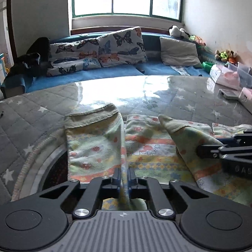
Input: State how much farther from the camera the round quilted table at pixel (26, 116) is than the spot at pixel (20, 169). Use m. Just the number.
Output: 0.112
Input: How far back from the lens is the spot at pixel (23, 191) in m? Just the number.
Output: 0.154
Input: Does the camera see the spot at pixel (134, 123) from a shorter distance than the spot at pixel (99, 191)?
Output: no
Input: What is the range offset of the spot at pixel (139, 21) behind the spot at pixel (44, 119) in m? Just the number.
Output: 1.759
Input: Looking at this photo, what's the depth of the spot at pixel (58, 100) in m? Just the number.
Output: 0.340
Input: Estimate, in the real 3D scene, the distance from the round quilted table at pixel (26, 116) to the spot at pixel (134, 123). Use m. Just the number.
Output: 0.261
